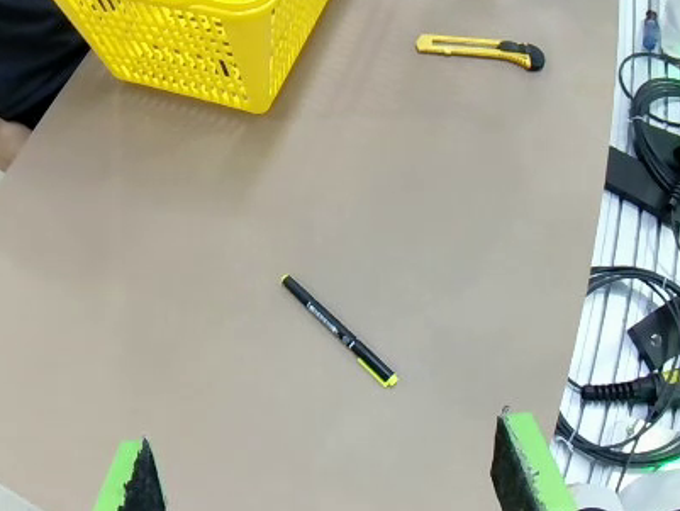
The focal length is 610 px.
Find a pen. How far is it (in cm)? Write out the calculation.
Pixel: (365, 355)
Edge pixels: (284, 275), (393, 384)
Apparent size = √((393 − 284)² + (384 − 275)²) = 154 px
Real size ≈ 13.4 cm
Depth = focal length × real size / apparent size = 610 × 13.4 / 154 = 53.1 cm
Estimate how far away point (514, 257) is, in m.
0.535
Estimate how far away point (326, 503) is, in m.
0.459
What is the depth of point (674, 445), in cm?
54.4
